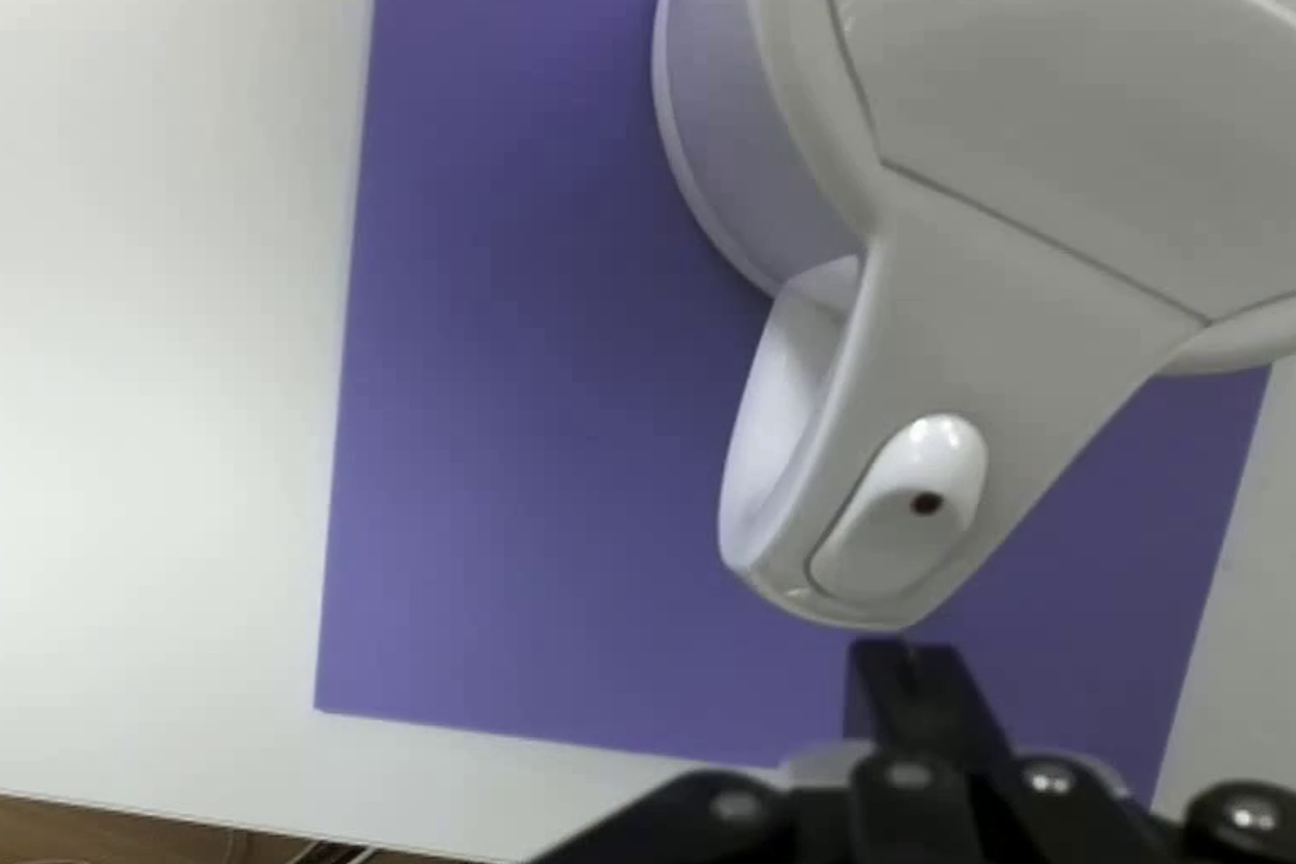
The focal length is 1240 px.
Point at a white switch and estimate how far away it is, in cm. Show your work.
Pixel: (894, 536)
Opposite edges: (860, 481), (955, 547)
Size in the image = √((955 − 860)² + (547 − 481)²) = 116 px
Actual size ≈ 1.8 cm
Distance = focal length × actual size ÷ size in the image = 1240 × 1.8 ÷ 116 = 19.2 cm
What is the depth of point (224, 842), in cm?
114.4
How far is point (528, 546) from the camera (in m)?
0.355
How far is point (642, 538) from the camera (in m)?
0.357
